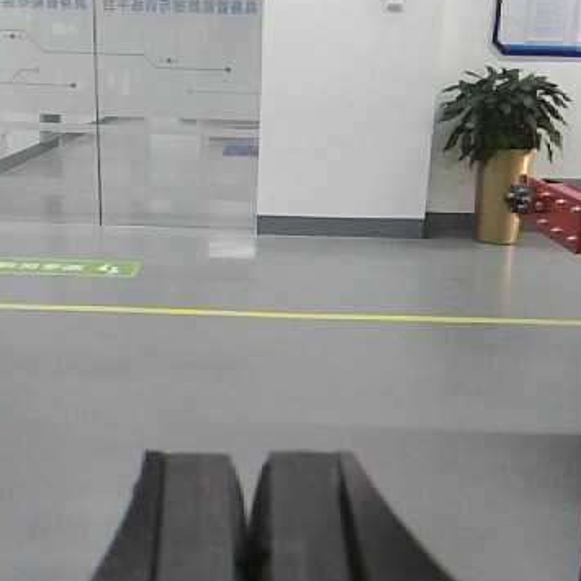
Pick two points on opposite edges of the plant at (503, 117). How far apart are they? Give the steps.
Actual span ≈ 42.1 cm
Edges: (502, 147), (507, 69)
Span in the image = √((507 - 502)² + (147 - 69)²) = 78 px
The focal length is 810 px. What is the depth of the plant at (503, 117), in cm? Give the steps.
Distance = focal length × actual span / span in the image = 810 × 42.1 / 78 = 437.2 cm
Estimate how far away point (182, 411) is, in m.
2.294
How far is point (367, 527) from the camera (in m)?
0.094
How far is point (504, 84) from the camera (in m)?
4.223
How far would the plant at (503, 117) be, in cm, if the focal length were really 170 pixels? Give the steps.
Distance = focal length × actual span / span in the image = 170 × 42.1 / 78 = 91.8 cm
